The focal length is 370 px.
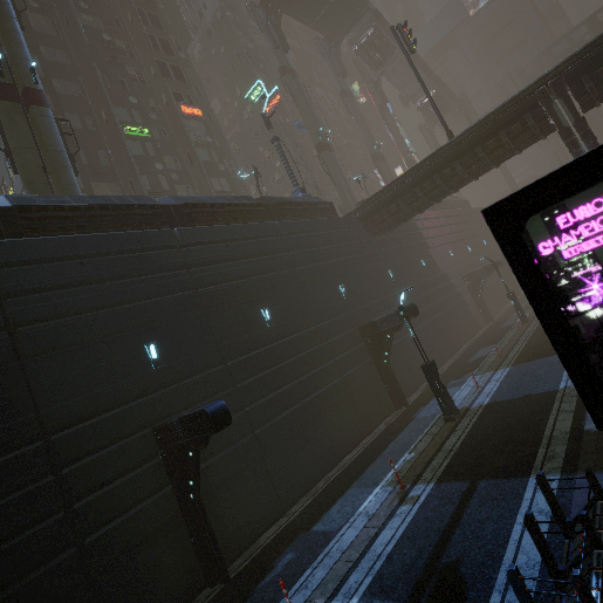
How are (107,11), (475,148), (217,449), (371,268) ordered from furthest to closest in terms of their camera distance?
1. (107,11)
2. (371,268)
3. (475,148)
4. (217,449)

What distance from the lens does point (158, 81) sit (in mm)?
32563

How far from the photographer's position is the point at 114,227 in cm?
1451

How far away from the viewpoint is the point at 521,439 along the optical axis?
11507 millimetres

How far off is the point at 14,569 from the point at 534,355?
69.1ft

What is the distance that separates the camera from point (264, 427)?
1505 centimetres

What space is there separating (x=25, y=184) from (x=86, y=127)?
13664 mm

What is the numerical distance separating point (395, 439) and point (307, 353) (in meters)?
5.38

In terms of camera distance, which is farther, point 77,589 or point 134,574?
point 134,574

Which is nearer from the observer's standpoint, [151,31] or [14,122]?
[14,122]

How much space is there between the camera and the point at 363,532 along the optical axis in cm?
1073

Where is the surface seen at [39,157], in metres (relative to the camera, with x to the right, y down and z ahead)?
(-12.10, -6.72, 17.46)

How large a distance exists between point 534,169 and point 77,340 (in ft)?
259

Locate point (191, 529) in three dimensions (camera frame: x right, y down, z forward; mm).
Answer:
(-3276, 6805, 11894)

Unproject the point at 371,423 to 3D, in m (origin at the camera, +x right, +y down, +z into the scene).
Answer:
(3.61, 6.13, 19.39)

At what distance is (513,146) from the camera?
62.4 ft

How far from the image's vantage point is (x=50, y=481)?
10386 millimetres

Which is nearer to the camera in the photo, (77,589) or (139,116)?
(77,589)

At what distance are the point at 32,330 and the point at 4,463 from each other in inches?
136

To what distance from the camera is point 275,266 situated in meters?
18.7

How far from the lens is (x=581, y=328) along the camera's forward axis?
4.66 meters

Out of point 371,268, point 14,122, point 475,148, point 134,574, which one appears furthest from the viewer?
point 371,268

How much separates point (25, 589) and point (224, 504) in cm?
539
